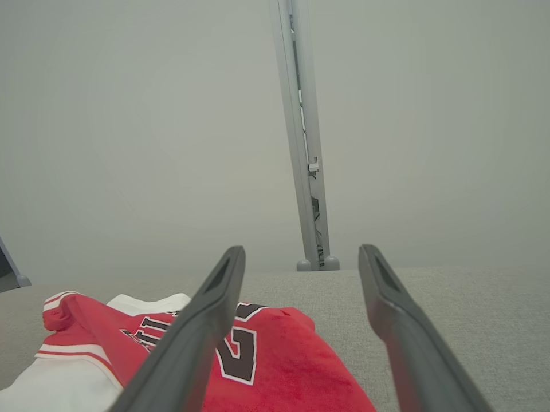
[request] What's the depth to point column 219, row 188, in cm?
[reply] 72.0
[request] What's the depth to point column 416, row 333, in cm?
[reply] 6.5
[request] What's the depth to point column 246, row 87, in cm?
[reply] 63.6
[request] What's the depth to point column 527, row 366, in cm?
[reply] 20.7
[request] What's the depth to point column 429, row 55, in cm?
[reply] 54.7
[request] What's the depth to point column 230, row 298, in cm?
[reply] 8.4
